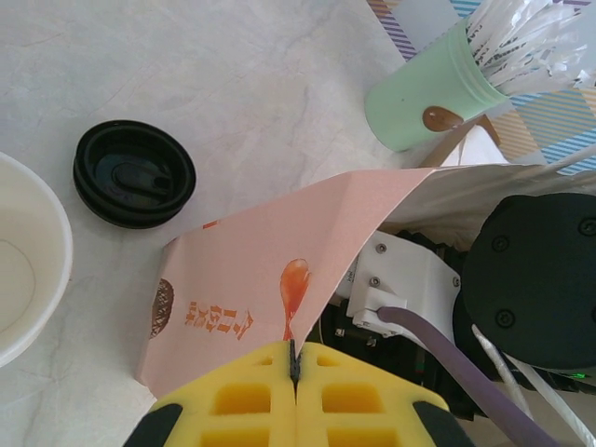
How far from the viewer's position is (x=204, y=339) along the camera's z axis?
189 mm

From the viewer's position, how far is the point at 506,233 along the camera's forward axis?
0.134 metres

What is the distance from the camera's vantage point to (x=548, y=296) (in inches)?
4.65

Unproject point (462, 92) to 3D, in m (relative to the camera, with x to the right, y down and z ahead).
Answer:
(0.192, -0.150, 0.412)

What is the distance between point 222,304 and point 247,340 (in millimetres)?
37

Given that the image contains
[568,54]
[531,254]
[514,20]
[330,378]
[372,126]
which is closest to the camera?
[330,378]

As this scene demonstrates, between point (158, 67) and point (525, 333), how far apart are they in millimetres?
367

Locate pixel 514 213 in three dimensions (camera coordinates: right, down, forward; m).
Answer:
(0.082, -0.004, 0.134)

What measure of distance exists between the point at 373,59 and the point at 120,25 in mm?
364

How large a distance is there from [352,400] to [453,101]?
43.4cm

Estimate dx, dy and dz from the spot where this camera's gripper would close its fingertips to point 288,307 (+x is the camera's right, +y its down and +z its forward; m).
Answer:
(-0.002, -0.005, 0.040)

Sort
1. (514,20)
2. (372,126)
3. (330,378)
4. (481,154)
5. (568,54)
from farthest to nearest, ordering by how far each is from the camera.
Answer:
(481,154), (372,126), (568,54), (514,20), (330,378)

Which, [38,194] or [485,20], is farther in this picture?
[485,20]

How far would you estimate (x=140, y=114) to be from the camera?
333mm

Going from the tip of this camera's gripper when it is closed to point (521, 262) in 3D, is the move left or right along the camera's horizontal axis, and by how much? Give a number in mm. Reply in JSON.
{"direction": "right", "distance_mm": 79}

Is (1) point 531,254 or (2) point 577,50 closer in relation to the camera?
(1) point 531,254

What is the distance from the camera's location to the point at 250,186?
380 mm

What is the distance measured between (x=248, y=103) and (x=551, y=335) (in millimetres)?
361

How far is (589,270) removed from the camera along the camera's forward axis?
111mm

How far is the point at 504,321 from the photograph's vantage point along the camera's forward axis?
0.127 metres

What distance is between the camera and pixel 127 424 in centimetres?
27.0

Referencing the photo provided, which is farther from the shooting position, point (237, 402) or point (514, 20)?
point (514, 20)

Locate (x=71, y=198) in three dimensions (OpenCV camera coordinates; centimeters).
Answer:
(-17.4, -2.0, 28.6)

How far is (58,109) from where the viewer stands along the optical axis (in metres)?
0.296

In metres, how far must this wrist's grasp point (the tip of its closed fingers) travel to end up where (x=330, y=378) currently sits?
0.023

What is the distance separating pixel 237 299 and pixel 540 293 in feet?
0.391

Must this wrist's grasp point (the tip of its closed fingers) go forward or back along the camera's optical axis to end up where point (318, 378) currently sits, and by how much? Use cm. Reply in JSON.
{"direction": "back", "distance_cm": 2.2}
